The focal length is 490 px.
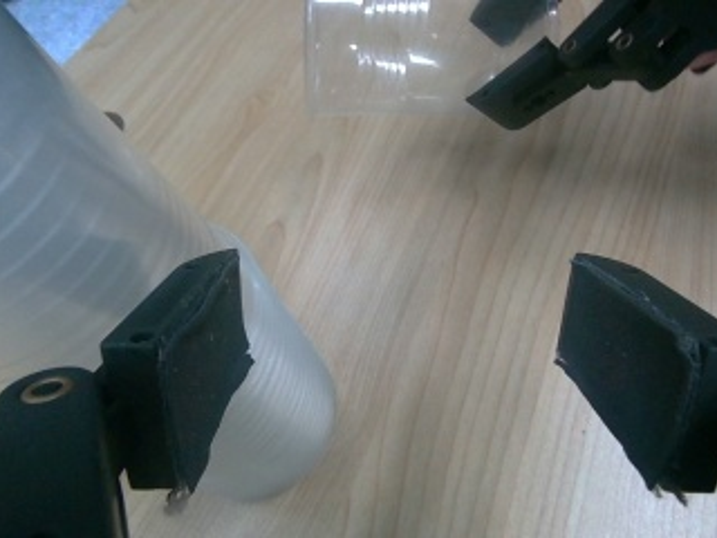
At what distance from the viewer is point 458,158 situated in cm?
26.4

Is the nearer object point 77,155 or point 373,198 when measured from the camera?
point 77,155

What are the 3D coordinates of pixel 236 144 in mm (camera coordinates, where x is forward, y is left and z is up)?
(301, 76, 77)

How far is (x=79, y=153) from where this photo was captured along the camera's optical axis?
0.267 ft

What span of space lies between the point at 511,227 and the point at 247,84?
206 millimetres

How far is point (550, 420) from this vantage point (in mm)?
189

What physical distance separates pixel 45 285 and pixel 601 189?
0.237m

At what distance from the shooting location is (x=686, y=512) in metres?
0.166

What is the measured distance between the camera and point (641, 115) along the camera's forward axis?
0.257 m

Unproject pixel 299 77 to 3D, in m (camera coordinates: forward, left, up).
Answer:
(0.324, 0.040, 0.128)

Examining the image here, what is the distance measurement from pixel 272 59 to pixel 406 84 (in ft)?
0.569

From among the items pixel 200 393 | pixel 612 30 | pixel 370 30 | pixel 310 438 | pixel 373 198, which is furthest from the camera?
pixel 373 198

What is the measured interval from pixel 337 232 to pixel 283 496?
12.7 cm

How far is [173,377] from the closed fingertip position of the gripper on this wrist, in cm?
5.8

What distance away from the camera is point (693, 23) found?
137mm

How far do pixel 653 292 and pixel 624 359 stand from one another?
0.040 ft

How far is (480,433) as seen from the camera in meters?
0.190

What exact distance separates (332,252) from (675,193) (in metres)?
0.167

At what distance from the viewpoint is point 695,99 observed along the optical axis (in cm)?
25.6

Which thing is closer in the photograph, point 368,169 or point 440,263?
point 440,263

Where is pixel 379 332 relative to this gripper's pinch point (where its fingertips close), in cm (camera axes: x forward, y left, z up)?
(10.7, 0.0, -2.1)

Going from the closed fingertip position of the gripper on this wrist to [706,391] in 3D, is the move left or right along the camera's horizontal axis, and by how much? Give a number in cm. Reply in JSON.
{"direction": "right", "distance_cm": 3.9}

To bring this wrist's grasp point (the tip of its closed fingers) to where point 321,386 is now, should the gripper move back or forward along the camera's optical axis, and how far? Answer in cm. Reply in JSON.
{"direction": "forward", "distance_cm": 7.5}

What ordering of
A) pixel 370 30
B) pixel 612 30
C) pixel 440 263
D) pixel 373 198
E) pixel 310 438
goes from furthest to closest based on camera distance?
1. pixel 373 198
2. pixel 440 263
3. pixel 370 30
4. pixel 310 438
5. pixel 612 30

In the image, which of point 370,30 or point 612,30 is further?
point 370,30

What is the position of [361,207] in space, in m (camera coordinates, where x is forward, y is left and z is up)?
(0.258, -0.002, 0.033)

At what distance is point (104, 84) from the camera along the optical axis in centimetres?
36.1
